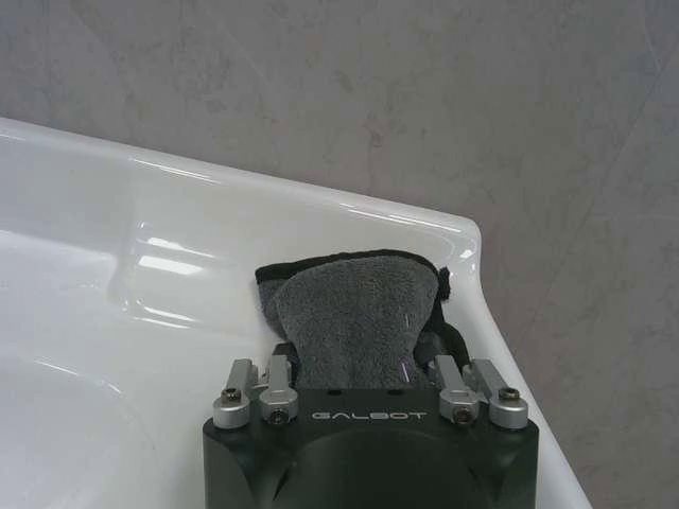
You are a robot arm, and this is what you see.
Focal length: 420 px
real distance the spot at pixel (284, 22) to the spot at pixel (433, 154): 11.5 centimetres.
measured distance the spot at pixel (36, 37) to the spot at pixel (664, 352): 48.7 centimetres.
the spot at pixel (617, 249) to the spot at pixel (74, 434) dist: 33.8 centimetres.
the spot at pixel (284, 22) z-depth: 22.7 centimetres.
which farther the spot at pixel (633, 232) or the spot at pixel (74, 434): The spot at pixel (633, 232).
